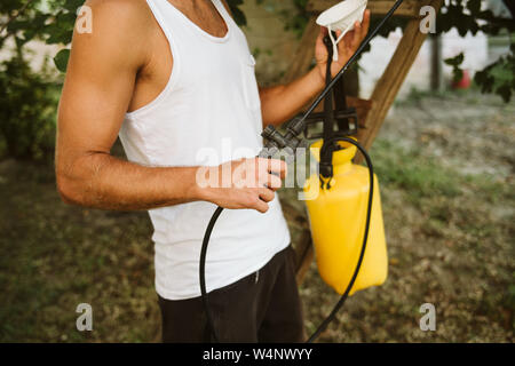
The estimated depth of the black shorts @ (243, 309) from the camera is 102.7 centimeters.
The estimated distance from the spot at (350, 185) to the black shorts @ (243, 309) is 31.5 centimeters.
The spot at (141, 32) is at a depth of 82.4 centimeters.
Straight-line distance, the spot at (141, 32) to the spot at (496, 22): 97.5 centimeters.
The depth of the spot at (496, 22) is 137.5 centimeters.
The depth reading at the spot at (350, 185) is 105.2 centimeters.
